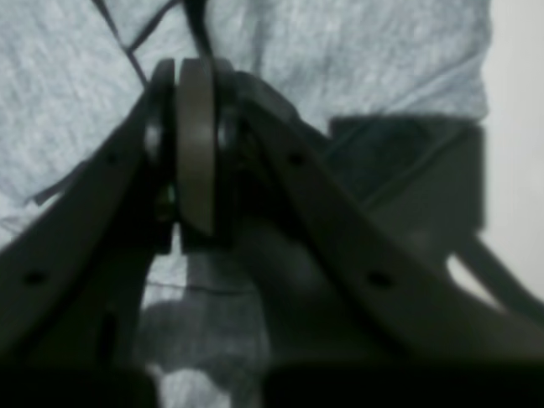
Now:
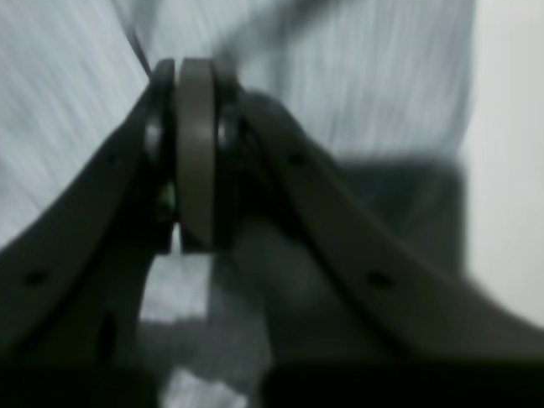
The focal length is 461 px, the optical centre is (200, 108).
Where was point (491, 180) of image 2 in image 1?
[525, 109]
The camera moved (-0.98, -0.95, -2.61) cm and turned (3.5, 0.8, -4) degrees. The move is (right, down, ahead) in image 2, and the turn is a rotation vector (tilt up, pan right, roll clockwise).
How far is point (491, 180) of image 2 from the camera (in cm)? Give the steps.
Same point in image 1: (525, 109)
Lens distortion: small
Corrected for the turn = (525, 109) rotated by (-3.5, -0.8, 4) degrees = (515, 159)
Shift in x = 515 − 491 = 24 px
Pixels from centre = 515 − 200 = 315 px
Depth = (focal length × move right − pixels from centre × move ahead) ÷ shift = (461 × (-0.98) − 315 × (-2.61)) ÷ 24 = (-451.78 − (-822.15)) ÷ 24 = 370.37 ÷ 24 = 15.4 cm
